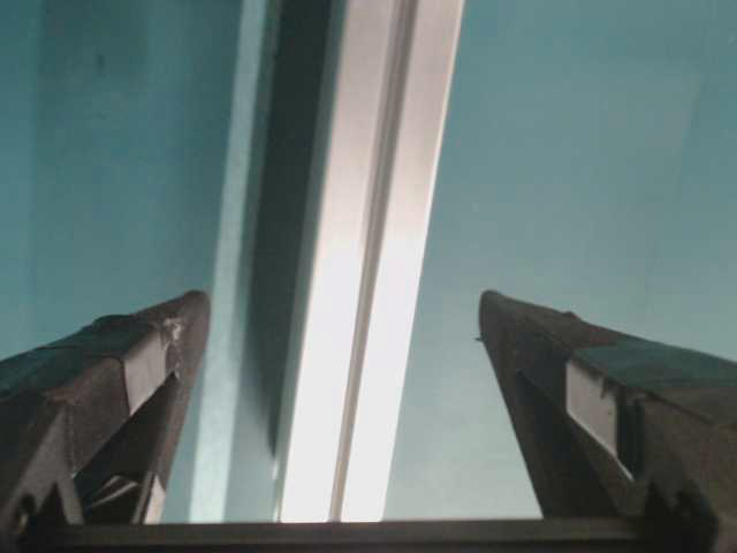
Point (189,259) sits 0.251 m from the camera.
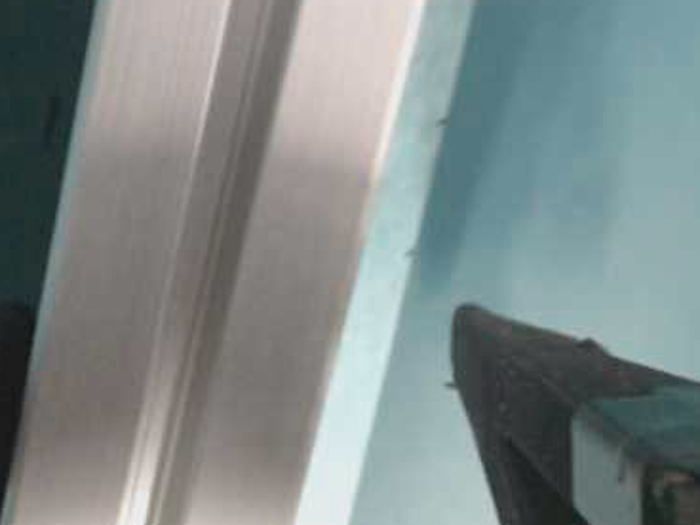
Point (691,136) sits 0.181 m from the camera.
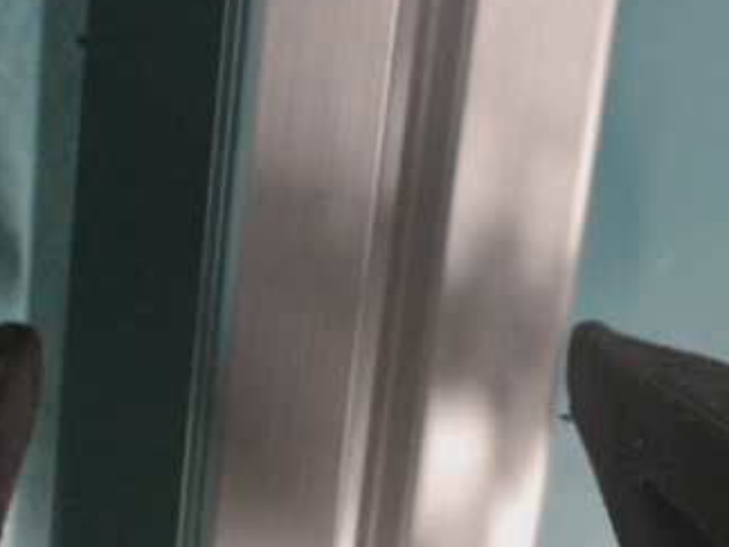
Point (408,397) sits 0.127 m from the camera.
